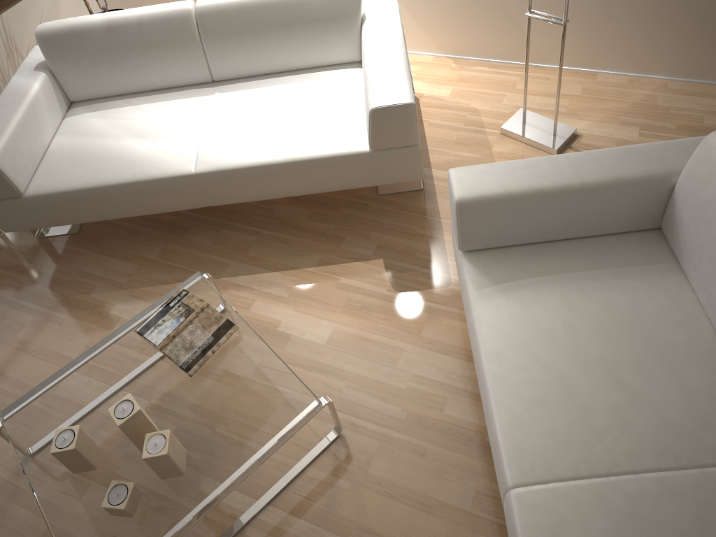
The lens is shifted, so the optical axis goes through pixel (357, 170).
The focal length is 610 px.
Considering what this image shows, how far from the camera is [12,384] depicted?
2.24 metres

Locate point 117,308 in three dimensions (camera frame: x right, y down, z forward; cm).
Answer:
(-95, 55, 243)

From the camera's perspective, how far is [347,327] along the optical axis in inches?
87.0

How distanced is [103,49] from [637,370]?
2410 mm

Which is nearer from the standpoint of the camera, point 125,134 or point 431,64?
point 125,134

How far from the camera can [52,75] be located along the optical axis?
2.77 meters

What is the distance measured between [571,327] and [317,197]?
1355 mm

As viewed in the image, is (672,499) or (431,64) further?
(431,64)

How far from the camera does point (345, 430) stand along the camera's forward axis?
6.35ft

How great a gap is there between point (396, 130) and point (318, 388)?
941mm

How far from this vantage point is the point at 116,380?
1.90 metres

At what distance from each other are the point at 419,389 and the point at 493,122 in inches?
55.1

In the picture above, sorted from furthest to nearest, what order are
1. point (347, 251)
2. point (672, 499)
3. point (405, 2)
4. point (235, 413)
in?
point (405, 2)
point (347, 251)
point (235, 413)
point (672, 499)

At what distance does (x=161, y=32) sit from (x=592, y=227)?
1939mm

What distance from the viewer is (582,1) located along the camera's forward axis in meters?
2.89

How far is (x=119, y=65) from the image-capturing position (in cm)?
275

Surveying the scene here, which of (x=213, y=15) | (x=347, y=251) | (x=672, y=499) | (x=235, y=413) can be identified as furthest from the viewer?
(x=213, y=15)

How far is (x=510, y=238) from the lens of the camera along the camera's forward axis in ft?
6.11

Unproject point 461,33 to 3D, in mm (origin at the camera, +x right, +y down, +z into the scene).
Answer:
(554, -732, 3264)

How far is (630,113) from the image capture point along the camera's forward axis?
2.84 meters

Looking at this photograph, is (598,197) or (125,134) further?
(125,134)

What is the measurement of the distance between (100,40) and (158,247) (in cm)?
95

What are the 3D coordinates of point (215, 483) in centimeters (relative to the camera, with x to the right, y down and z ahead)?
(-38, 83, 162)
